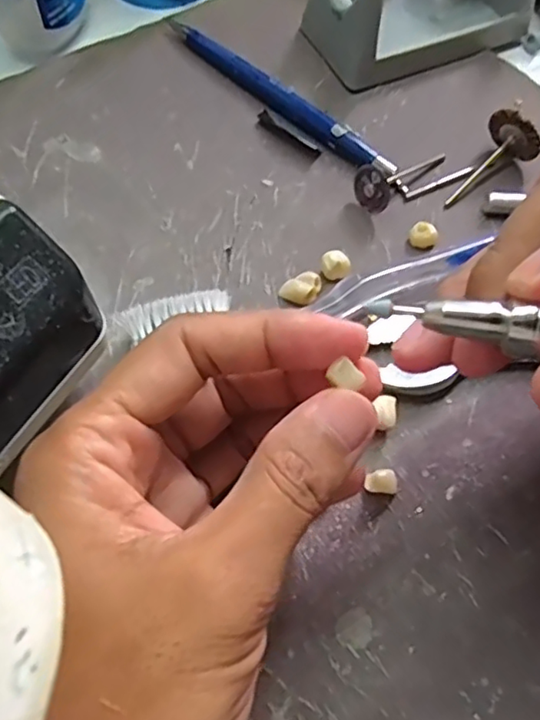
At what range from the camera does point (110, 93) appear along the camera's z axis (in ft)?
0.893

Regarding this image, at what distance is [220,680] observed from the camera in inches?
4.08

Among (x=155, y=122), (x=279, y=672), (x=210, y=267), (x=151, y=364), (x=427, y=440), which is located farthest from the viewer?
(x=155, y=122)

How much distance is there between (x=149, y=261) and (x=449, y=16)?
0.196m

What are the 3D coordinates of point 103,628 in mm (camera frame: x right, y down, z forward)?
(-30, 49, 105)

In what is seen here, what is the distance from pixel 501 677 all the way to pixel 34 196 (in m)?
0.236

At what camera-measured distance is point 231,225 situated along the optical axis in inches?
9.41

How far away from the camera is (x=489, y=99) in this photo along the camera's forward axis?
0.282 meters

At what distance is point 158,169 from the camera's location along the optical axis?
0.252 metres

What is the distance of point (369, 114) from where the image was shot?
0.275m

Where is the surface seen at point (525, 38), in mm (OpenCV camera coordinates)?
(122, -154, 301)

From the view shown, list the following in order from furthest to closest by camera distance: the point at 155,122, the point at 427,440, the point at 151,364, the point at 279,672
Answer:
the point at 155,122, the point at 427,440, the point at 279,672, the point at 151,364

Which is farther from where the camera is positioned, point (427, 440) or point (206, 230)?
point (206, 230)

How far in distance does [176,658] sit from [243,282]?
0.149 m

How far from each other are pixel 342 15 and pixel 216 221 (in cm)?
10.9

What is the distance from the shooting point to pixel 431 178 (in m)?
0.256

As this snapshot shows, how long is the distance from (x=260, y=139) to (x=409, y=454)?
15.0 cm

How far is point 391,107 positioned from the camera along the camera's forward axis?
0.907 ft

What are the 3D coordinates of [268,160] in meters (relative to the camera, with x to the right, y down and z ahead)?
(-0.001, -0.084, 0.257)

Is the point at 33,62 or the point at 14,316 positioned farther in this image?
the point at 33,62

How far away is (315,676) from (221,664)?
0.072 metres

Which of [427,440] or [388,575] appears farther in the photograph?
[427,440]

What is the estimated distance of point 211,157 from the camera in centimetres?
25.7
